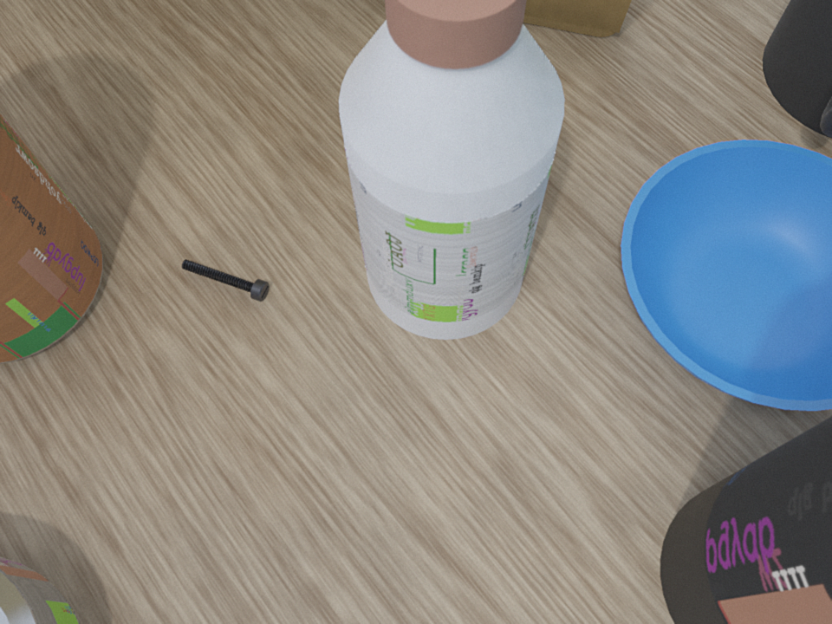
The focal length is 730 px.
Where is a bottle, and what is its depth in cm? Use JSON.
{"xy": [449, 159], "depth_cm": 16.8}
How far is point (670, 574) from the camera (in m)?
0.211
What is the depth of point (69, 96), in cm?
30.3
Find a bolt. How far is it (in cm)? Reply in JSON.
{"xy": [211, 273], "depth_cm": 26.0}
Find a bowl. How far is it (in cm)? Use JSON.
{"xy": [739, 269], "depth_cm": 25.9}
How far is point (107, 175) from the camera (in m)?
0.286
